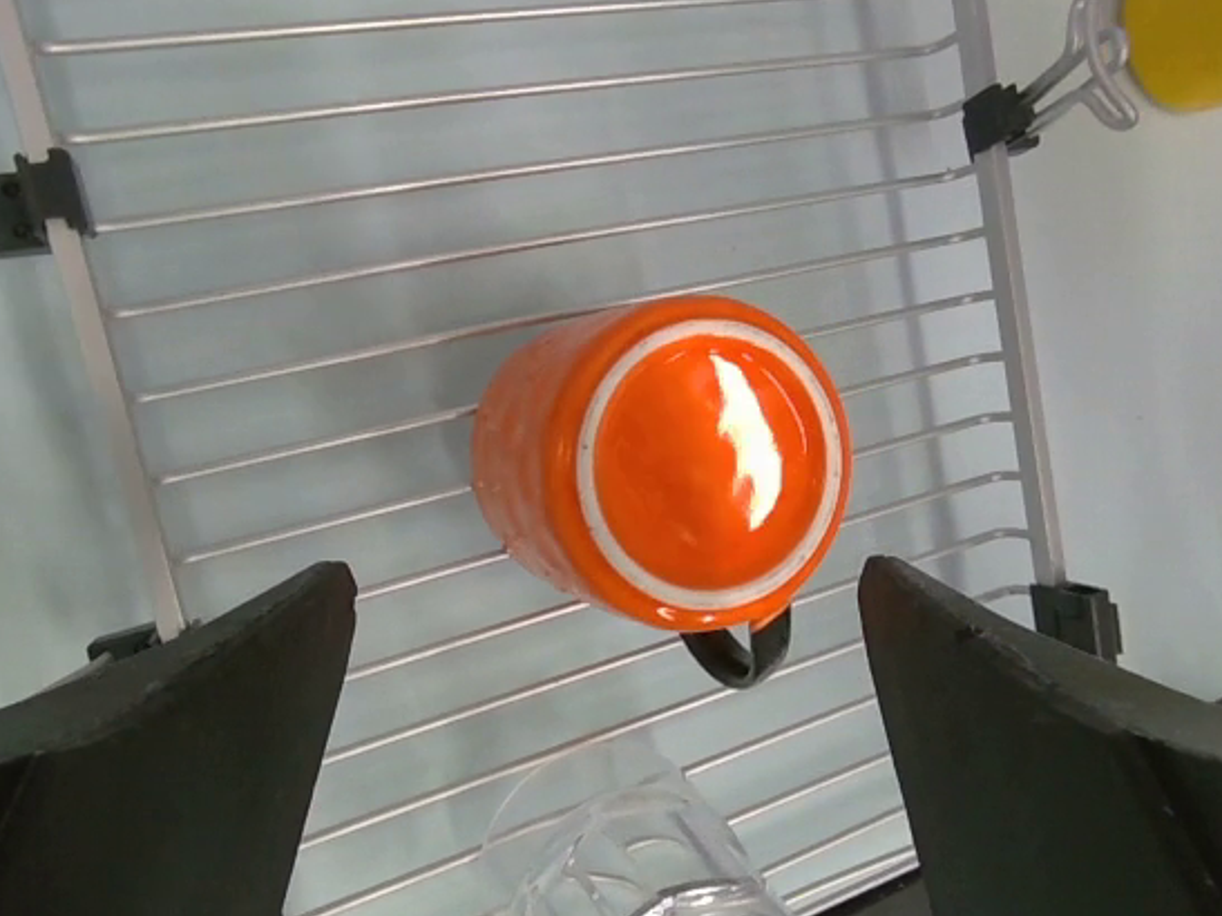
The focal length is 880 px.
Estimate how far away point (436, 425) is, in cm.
31.4
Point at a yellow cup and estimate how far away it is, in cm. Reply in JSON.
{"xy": [1220, 5], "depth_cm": 36.8}
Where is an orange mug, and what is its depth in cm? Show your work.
Position in the image: (664, 441)
Edges: (590, 601), (758, 311)
Size in the image = √((758 − 590)² + (601 − 311)²) = 335 px
Real size ≈ 8.1 cm
Distance = focal length × real size / size in the image = 880 × 8.1 / 335 = 21.3 cm
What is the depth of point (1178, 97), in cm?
41.3
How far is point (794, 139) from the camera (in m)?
0.357
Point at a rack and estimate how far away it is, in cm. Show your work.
Position in the image: (347, 202)
Edges: (122, 483), (1032, 355)
Size in the image = √((1032 − 122)² + (483 − 355)²) = 919 px
Real size ≈ 30.0 cm
Distance = focal length × real size / size in the image = 880 × 30.0 / 919 = 28.7 cm
